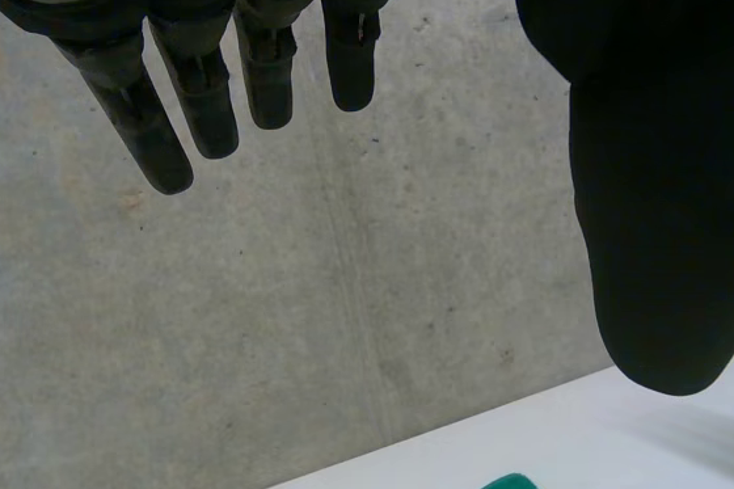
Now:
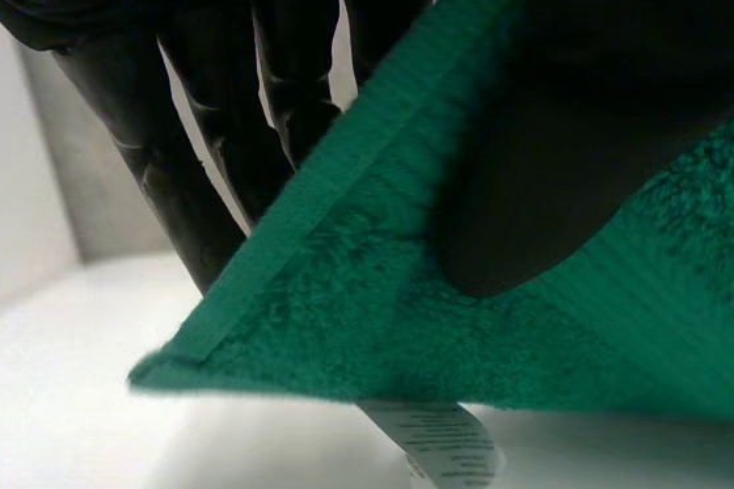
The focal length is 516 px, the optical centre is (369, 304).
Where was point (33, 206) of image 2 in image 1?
out of view
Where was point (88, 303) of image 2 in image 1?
out of view
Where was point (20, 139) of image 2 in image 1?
out of view
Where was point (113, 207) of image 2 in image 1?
out of view
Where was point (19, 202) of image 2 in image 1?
out of view
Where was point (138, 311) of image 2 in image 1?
out of view
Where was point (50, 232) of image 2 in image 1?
out of view
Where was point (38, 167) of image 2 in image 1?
out of view
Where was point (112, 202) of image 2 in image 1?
out of view
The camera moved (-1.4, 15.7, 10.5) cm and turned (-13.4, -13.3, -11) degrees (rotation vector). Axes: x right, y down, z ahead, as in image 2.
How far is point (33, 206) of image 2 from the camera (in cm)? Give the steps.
Match in image 1: out of view, so can't triangulate
Depth ~ 56.2 cm
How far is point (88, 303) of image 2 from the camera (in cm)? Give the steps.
Match in image 1: out of view, so can't triangulate
Depth ~ 48.8 cm
